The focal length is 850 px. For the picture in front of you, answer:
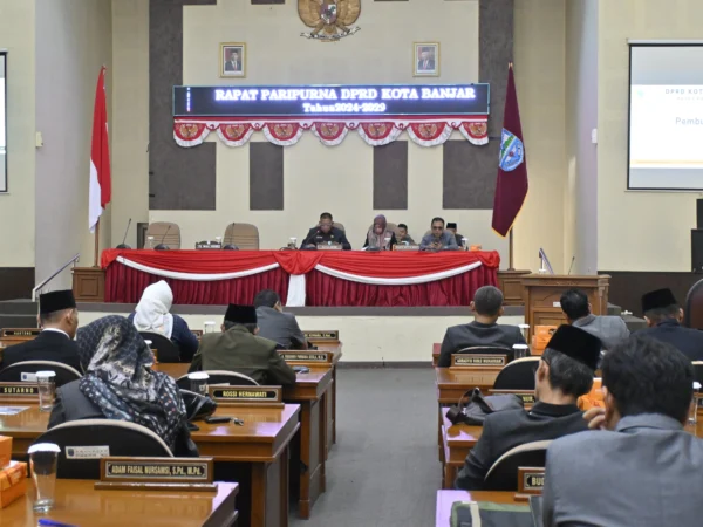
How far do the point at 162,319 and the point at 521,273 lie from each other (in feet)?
15.9

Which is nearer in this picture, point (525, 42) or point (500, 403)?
point (500, 403)

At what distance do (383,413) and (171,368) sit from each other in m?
2.36

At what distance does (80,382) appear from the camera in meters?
2.43

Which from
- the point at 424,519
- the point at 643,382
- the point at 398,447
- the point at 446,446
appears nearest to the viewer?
the point at 643,382

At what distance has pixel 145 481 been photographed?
203 cm

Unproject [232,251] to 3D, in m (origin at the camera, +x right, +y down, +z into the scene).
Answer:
(-1.26, -0.13, 8.98)

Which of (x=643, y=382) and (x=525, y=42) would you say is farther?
(x=525, y=42)

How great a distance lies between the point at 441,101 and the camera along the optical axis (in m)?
11.9

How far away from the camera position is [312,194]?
1216 centimetres

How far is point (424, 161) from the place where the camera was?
12.0 metres

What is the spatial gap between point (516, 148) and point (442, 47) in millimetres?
2956

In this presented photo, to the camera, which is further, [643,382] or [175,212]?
[175,212]

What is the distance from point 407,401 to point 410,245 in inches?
111

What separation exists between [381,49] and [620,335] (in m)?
8.38

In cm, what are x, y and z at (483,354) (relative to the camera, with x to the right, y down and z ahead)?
(65, 45, 421)

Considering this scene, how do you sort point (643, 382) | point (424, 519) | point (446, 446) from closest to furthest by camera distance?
point (643, 382)
point (446, 446)
point (424, 519)

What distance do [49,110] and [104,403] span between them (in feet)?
28.8

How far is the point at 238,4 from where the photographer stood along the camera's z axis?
12.2m

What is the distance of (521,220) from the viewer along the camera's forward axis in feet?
40.1

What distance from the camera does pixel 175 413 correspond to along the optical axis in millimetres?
2479

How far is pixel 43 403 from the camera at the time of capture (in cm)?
307

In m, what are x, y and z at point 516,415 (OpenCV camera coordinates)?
(0.44, 0.40, 2.25)
